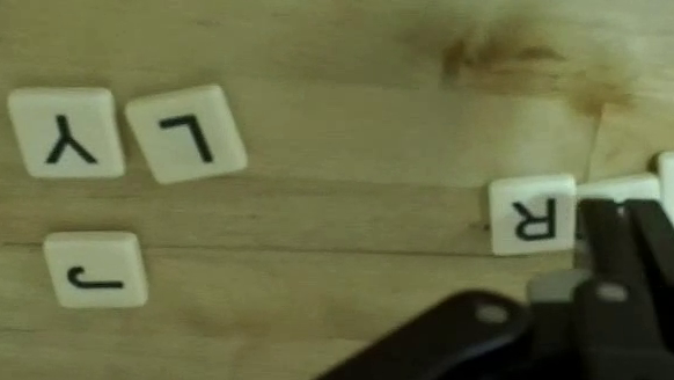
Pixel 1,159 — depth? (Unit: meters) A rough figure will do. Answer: The camera is separated from pixel 1,159 by 0.18 metres.
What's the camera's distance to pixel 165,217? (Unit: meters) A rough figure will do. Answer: Pixel 165,217 appears at a camera distance of 0.19 metres.
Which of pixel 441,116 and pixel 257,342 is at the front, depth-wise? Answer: Checking pixel 441,116 against pixel 257,342, the one with less depth is pixel 441,116.
